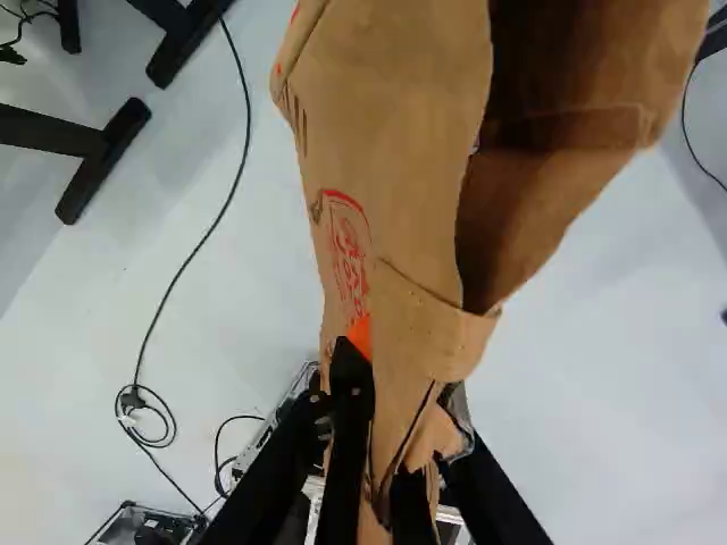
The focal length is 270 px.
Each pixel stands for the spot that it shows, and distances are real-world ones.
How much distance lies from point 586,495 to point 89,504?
99.58 inches

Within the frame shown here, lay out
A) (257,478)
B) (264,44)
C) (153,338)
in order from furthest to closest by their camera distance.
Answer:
(153,338), (264,44), (257,478)

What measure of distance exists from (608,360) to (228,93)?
167.1 centimetres

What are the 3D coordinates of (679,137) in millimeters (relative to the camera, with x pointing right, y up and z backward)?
(977, 464, -821)

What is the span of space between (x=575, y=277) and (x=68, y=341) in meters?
2.133

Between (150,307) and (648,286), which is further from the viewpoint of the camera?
(150,307)

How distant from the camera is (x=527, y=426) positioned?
1.093 m

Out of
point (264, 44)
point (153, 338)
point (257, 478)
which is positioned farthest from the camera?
point (153, 338)

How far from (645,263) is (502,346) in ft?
1.828

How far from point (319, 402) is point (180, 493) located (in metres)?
1.821

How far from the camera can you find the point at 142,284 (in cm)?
110.4

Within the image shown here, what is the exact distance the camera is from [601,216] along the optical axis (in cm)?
89.7

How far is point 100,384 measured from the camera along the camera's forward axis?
1226mm

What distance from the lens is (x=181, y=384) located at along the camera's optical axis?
1.187 meters

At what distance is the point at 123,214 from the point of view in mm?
1049

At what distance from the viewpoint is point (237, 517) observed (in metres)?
0.080

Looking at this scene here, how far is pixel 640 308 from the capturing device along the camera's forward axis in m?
0.950

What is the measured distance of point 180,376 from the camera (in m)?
1.179

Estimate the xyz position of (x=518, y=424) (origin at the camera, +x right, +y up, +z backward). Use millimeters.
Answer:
(589, -574, -1095)

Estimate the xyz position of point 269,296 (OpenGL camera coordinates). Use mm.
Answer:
(-409, -54, -1067)

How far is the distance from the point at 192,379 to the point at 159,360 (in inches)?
6.53

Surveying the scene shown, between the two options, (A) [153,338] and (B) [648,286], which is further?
(A) [153,338]

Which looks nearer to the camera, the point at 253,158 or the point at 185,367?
the point at 253,158
